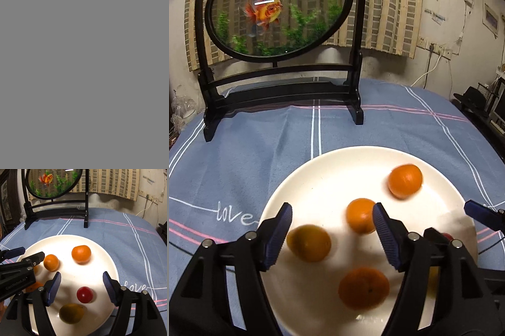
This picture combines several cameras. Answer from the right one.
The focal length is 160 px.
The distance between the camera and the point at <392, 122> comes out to thirty-two centimetres.
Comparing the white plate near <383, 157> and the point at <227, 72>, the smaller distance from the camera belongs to the white plate near <383, 157>.
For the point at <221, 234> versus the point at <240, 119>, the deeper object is the point at <240, 119>.
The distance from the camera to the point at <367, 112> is thirty-four centimetres.
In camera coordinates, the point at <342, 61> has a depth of seventy-nine centimetres.
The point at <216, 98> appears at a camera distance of twenty-seven centimetres.
